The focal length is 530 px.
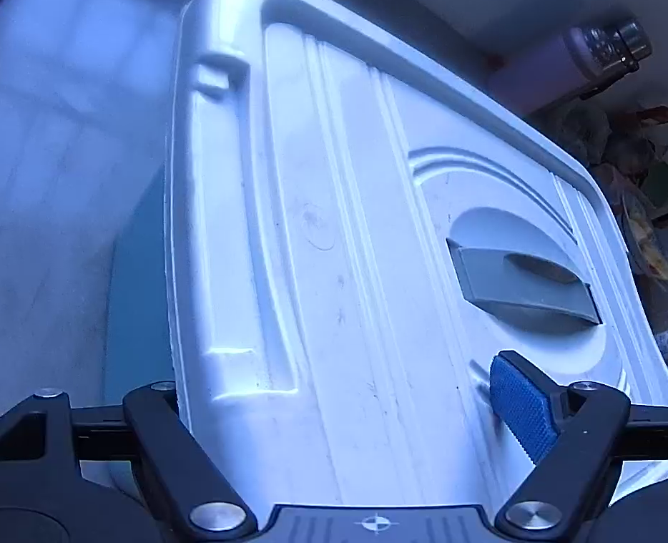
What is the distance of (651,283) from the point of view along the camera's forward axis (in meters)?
0.868

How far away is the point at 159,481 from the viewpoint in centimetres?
7.4

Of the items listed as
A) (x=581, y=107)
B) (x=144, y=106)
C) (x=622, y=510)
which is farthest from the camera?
(x=581, y=107)

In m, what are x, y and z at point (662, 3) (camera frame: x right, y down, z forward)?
(0.514, -0.418, 0.653)

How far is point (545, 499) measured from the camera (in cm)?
6.6

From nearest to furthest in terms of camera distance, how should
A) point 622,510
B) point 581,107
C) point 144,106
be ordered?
point 622,510 → point 144,106 → point 581,107

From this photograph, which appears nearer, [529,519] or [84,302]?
[529,519]

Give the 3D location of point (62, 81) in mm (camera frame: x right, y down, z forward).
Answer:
(-203, -135, 343)

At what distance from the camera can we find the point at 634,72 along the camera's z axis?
80.3 centimetres

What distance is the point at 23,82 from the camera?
32.1cm

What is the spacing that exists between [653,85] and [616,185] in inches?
8.35

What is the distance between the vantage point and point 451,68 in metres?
0.719

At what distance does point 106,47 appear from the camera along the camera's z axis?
0.375m

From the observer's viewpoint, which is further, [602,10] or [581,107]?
[581,107]

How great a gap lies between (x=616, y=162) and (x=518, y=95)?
1.083 ft

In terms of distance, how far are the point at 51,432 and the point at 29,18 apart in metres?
0.384

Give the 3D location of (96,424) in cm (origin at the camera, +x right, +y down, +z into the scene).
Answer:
(-4.3, 2.8, 8.8)

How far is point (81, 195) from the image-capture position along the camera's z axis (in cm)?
33.4

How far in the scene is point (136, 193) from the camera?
363 millimetres

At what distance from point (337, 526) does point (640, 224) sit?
0.928 m

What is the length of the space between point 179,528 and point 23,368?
268mm

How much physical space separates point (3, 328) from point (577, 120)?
91.6 centimetres
